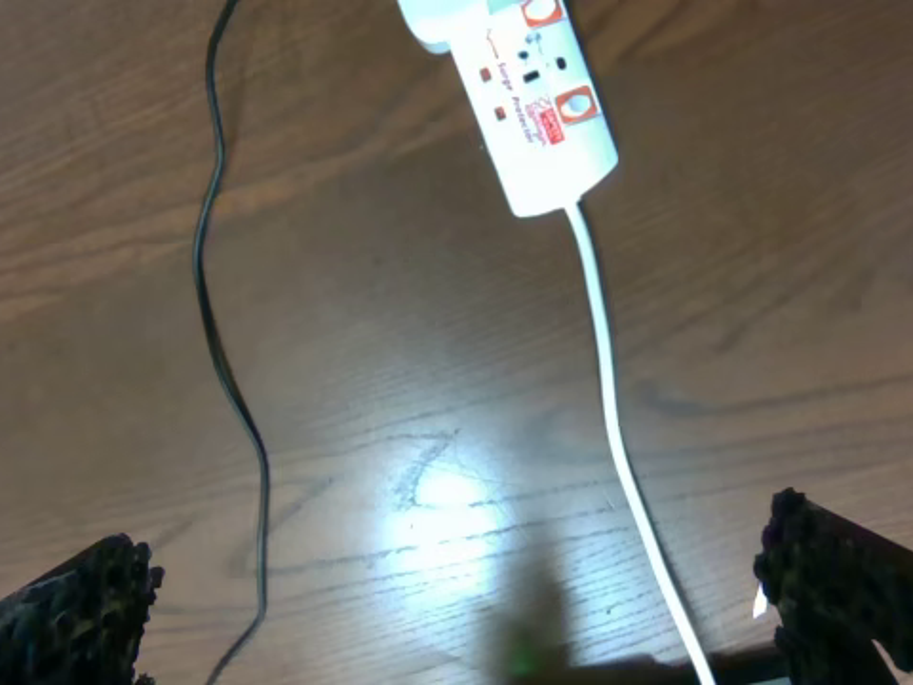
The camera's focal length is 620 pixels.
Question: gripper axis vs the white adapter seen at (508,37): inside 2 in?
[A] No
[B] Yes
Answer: A

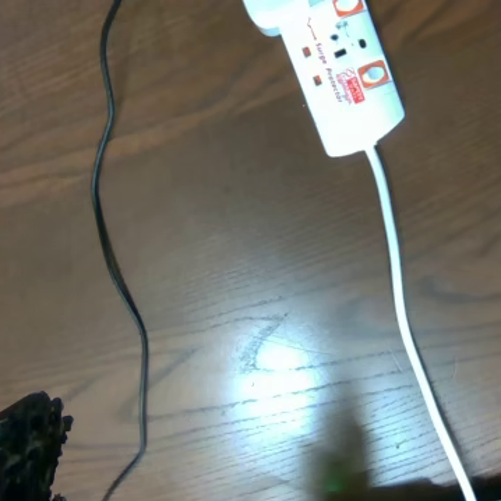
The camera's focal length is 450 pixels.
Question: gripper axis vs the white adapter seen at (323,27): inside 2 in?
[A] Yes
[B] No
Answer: B

